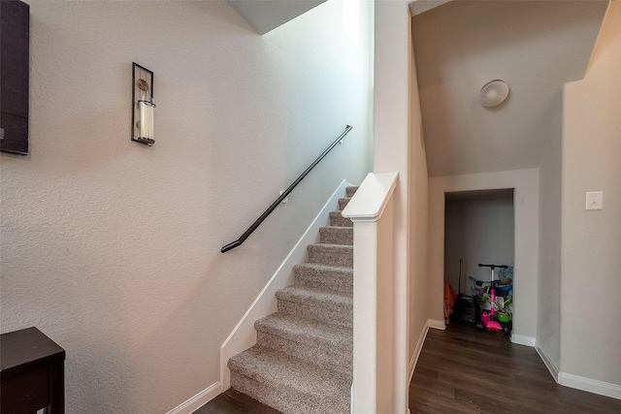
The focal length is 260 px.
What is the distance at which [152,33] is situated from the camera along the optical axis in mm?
1466

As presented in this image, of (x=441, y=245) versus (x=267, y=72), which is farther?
(x=441, y=245)

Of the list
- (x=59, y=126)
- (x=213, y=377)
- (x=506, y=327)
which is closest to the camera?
(x=59, y=126)

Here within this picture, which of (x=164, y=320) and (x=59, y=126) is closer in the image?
(x=59, y=126)

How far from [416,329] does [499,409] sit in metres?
0.75

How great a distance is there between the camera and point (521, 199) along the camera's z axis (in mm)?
2691

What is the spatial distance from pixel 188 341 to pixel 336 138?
2.72 m

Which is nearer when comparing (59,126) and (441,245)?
(59,126)

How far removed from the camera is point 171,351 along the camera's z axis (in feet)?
5.04

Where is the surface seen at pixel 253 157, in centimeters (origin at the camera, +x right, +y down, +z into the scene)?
(-47, -41, 216)

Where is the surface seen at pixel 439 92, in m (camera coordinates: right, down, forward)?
(1.12, -1.00, 2.28)

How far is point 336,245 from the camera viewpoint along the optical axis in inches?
103

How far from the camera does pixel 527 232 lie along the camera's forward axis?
267cm

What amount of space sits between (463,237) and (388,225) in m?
3.03

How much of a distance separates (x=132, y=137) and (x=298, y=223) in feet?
5.34

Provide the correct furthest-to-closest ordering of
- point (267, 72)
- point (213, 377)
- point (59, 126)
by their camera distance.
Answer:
1. point (267, 72)
2. point (213, 377)
3. point (59, 126)

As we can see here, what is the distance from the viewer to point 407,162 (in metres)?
1.56

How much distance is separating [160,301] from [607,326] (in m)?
3.01

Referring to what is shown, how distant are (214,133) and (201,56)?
50cm

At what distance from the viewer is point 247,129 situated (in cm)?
210

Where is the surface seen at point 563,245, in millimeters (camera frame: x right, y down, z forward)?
(1949, 299, 2018)

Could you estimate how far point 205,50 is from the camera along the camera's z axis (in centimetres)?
177

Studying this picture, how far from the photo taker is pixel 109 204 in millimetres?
1285
